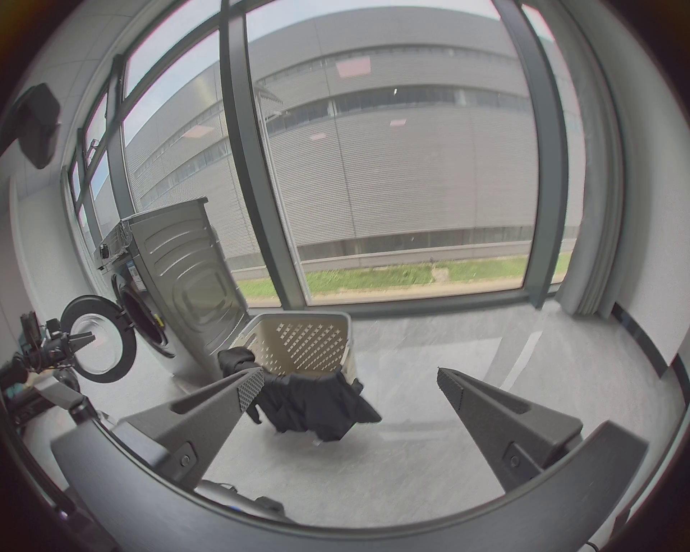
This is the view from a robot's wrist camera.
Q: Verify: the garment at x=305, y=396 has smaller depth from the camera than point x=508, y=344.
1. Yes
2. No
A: 1
